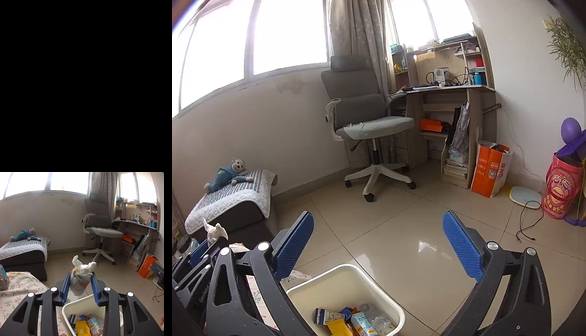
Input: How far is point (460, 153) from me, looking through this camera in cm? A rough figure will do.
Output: 100
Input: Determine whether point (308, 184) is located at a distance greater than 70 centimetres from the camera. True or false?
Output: True.
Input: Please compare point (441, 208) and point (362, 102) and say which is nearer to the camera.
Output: point (441, 208)
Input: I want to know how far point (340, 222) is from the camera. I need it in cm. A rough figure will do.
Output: 89
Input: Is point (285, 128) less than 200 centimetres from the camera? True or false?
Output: True.
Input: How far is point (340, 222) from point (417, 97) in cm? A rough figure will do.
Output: 121
